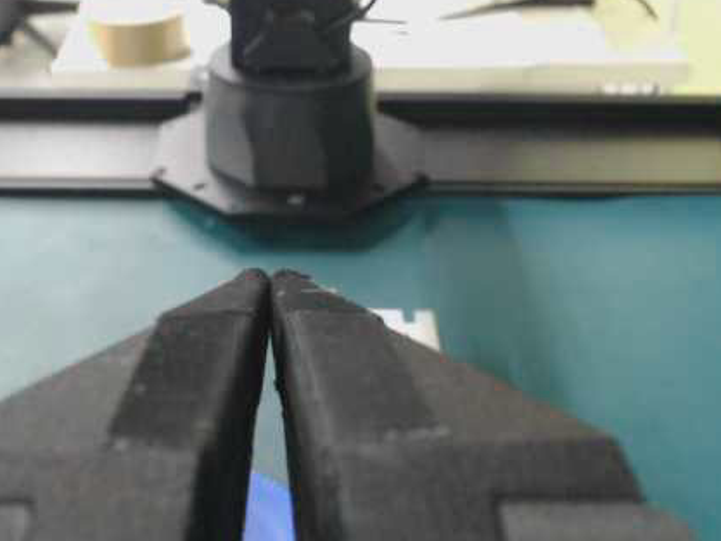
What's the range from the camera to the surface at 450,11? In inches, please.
49.1 in

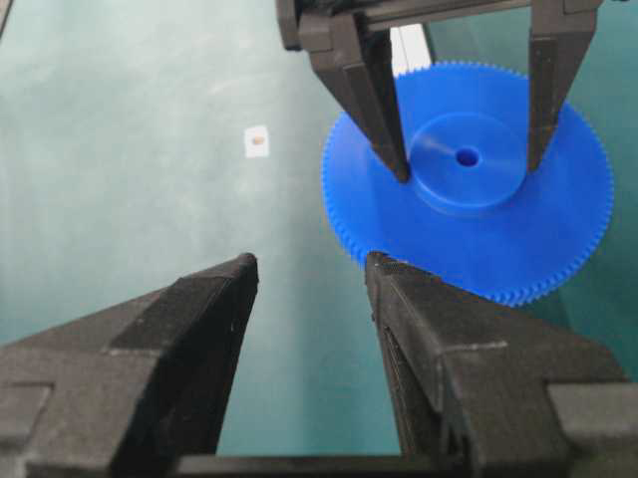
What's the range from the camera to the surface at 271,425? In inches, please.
14.5 in

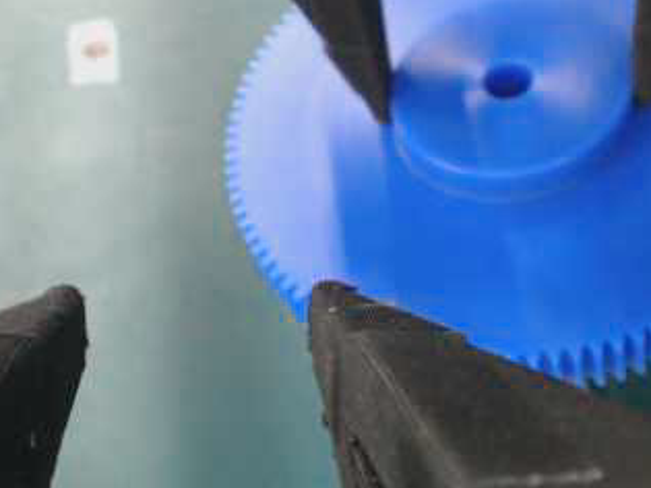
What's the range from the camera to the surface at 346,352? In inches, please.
5.5 in

